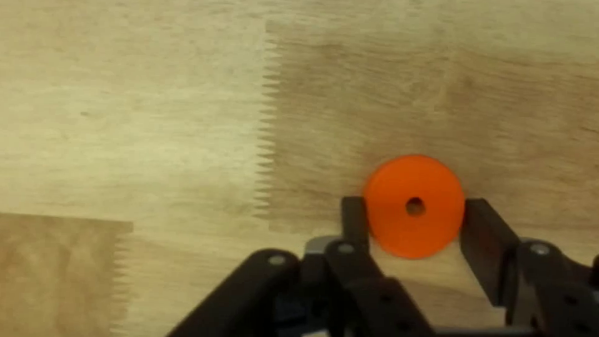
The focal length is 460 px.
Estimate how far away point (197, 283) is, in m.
0.17
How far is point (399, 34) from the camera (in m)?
0.17
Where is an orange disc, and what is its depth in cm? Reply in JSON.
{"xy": [413, 194], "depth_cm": 16.1}
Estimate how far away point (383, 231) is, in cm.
16.1
